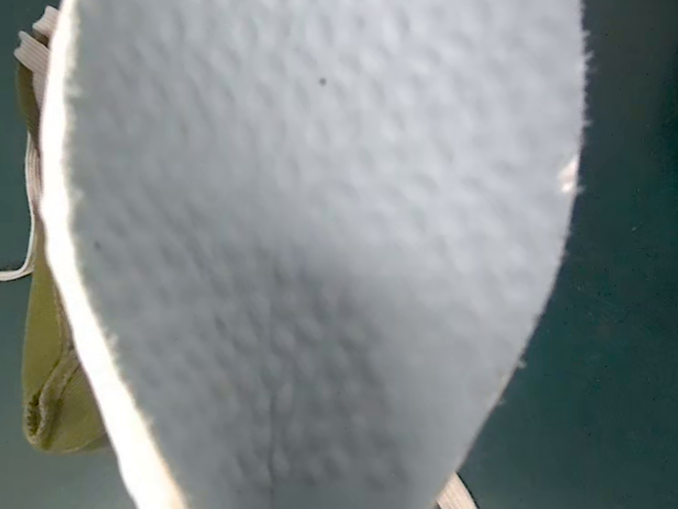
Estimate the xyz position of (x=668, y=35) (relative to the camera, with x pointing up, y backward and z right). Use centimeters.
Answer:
(8.2, -27.8, 13.1)

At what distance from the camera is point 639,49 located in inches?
10.98

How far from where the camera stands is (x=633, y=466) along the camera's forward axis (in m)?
0.242

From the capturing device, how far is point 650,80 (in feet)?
0.902

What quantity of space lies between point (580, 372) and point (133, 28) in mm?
229

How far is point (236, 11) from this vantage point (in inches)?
2.75

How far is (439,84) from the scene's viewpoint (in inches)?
2.91

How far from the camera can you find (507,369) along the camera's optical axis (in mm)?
78

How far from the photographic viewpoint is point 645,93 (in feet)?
0.899

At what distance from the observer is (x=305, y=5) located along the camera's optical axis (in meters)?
0.071

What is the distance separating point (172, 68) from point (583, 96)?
0.152ft

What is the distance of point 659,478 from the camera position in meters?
0.240

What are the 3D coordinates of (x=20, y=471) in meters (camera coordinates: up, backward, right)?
(-0.103, -0.288, -0.162)

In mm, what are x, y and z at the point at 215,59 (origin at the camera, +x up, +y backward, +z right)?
(20, -70, -14)
